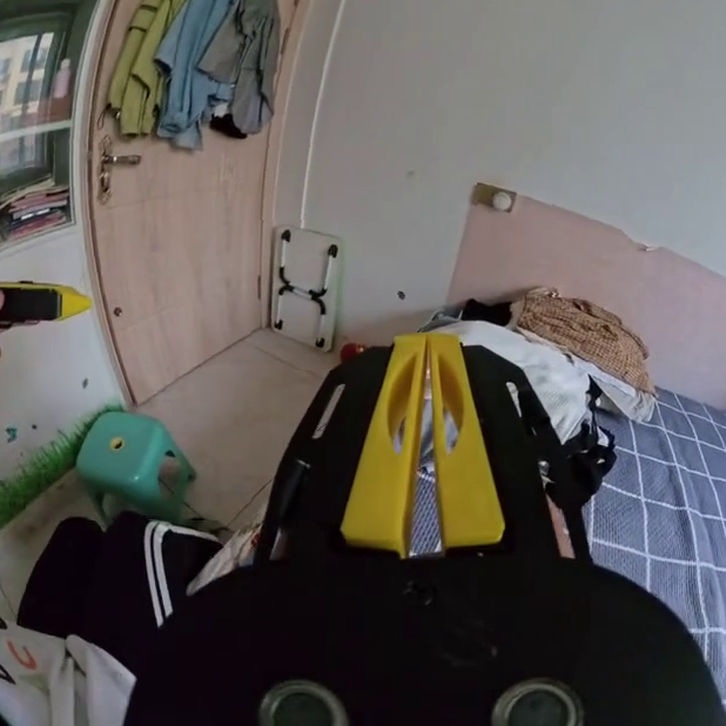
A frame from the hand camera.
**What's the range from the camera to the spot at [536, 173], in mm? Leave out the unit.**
1098

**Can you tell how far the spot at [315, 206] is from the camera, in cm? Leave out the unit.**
178.3

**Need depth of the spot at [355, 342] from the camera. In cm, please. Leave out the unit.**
209.6

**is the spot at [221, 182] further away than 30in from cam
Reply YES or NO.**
YES

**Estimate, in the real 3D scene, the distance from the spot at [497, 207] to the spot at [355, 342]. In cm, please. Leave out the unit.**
118.5

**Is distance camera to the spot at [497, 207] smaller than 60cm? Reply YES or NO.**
NO

